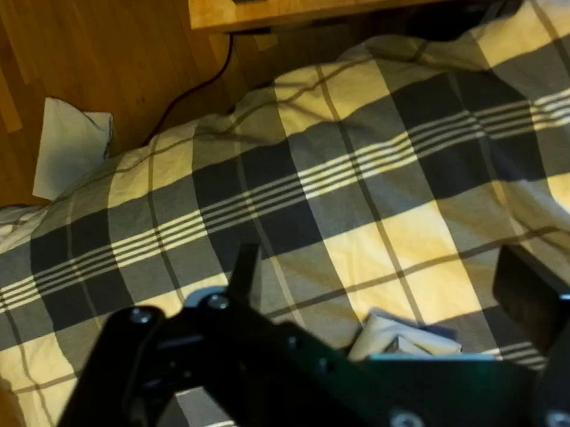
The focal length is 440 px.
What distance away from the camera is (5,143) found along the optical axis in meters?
1.43

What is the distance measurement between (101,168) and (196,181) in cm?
21.6

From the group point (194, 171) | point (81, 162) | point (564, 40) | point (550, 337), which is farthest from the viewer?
point (81, 162)

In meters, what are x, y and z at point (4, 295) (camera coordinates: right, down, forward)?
(-0.468, 0.138, 0.738)

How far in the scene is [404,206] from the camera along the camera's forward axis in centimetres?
56.1

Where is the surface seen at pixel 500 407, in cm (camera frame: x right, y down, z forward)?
(4.0, 3.7, 8.1)

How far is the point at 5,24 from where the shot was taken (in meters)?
1.38

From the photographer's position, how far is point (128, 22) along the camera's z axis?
50.21 inches

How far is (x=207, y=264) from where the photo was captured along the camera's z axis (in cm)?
63.9

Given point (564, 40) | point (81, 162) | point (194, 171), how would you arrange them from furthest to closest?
point (81, 162) > point (194, 171) > point (564, 40)

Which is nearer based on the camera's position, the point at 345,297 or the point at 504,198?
the point at 504,198

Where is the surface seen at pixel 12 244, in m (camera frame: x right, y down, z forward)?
(-0.457, 0.052, 0.740)

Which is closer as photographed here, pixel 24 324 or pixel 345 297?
pixel 345 297

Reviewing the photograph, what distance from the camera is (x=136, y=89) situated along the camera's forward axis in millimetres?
1292

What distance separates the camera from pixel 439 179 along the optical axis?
0.55 m

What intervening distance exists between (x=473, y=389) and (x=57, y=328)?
769 millimetres

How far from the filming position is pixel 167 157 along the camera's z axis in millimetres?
670

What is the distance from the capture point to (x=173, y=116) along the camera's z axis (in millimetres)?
1261

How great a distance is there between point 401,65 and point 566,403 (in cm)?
56.0

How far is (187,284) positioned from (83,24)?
3.425 feet

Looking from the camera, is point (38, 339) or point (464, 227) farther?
point (38, 339)

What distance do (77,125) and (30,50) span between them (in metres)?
0.29

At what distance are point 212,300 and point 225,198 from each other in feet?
1.68
